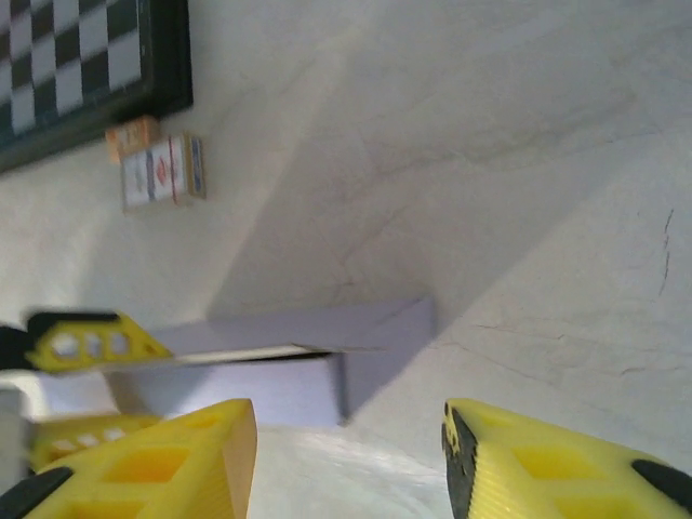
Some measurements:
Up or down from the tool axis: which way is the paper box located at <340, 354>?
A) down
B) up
A)

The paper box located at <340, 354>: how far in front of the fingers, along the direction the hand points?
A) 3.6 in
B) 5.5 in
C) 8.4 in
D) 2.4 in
D)

